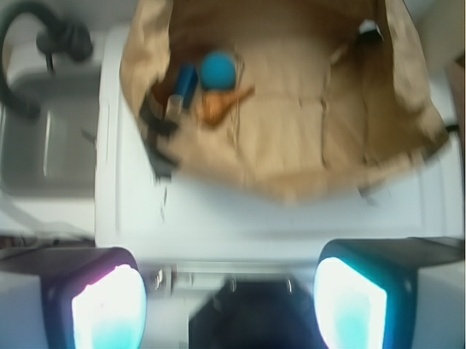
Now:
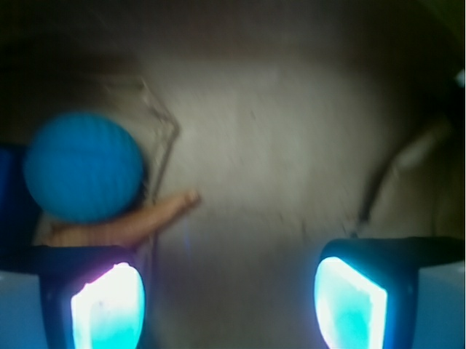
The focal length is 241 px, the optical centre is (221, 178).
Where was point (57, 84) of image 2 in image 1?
[196, 51]
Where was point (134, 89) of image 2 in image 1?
[226, 51]
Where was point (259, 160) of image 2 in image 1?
[278, 74]
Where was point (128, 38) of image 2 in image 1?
[225, 31]
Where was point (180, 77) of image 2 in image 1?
[244, 45]
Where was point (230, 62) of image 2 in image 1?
[263, 38]
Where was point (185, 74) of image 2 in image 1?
[246, 43]
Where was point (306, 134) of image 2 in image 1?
[296, 62]
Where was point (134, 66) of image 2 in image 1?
[226, 42]
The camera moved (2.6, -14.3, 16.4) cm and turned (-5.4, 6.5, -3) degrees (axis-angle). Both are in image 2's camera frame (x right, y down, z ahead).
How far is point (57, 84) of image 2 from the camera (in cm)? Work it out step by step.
Match in image 1: (196, 51)
Lens distortion: too large to triangulate
Estimated depth ≈ 11.1 cm
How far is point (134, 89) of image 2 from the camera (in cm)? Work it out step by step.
Match in image 1: (226, 51)
Lens distortion: small
With the camera's turn undone = (226, 51) rotated by (5.4, -6.5, 3) degrees = (206, 20)
Disparity in x = 206 - 134 = 72 px
Pixels from centre = 206 - 221 = -15 px
Depth = (focal length · move right - pixels from centre · move ahead) / disparity = (241 · 2.6 - (-15) · 16.4) / 72 = (626.6 - (-246)) / 72 = 872.6 / 72 = 12.1 cm
